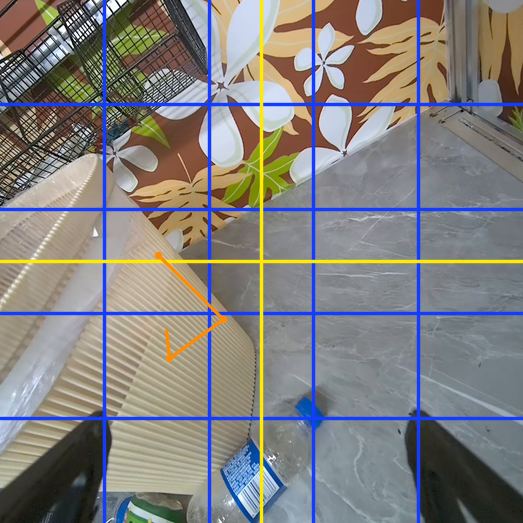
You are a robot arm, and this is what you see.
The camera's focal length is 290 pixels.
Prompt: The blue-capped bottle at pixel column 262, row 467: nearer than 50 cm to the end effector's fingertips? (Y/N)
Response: Y

